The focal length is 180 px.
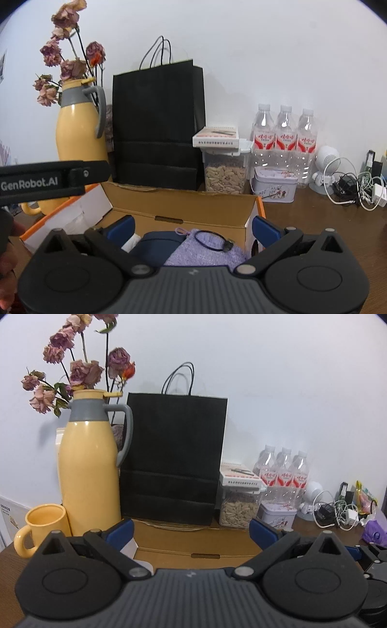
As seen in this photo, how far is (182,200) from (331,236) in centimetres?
26.7

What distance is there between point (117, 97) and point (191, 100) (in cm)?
22.3

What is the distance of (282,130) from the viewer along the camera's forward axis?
41.8 cm

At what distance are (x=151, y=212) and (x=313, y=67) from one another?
570 mm

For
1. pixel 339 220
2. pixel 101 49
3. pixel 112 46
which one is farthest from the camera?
pixel 112 46

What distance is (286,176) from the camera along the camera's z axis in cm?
37.5

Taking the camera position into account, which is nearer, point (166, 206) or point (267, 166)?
point (166, 206)

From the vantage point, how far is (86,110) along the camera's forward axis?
0.353 m

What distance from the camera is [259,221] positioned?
118mm

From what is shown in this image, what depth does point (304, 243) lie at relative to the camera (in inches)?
3.03

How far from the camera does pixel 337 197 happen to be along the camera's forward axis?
0.386 m

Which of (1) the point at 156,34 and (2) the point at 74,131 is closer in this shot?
(2) the point at 74,131

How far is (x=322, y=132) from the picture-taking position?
1.384ft

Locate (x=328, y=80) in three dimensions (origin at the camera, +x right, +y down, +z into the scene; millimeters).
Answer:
(390, -273, 358)

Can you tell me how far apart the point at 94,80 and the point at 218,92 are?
0.332 metres

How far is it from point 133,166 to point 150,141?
0.312ft

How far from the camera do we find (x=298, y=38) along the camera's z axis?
336mm

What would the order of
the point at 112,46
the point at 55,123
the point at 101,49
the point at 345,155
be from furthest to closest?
the point at 55,123 > the point at 112,46 > the point at 345,155 > the point at 101,49

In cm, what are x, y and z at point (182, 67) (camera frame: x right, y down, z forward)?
(-2.8, -24.1, 35.7)

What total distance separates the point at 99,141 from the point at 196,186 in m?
0.268

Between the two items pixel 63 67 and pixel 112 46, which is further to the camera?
pixel 112 46

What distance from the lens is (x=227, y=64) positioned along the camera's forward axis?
0.429 metres

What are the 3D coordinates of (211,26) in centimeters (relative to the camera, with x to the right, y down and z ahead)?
(5.0, -42.9, 39.0)
